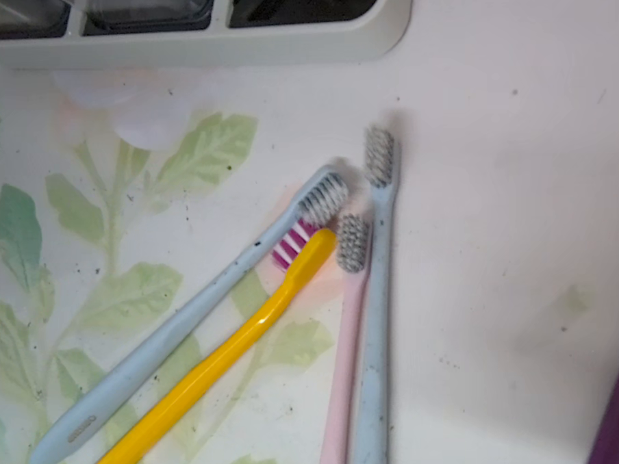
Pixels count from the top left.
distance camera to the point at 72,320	251 mm
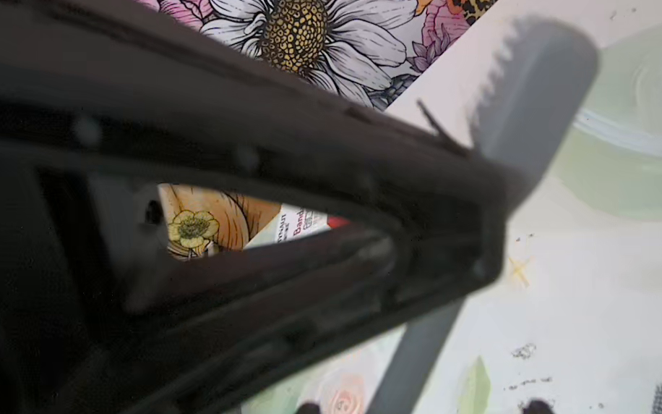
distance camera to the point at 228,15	583 mm
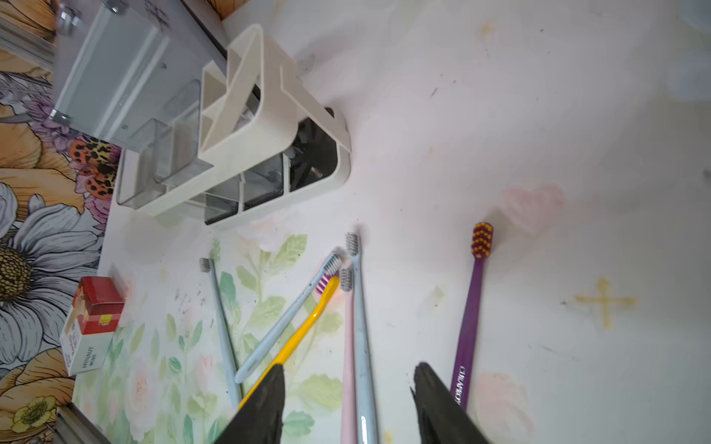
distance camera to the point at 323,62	304 mm
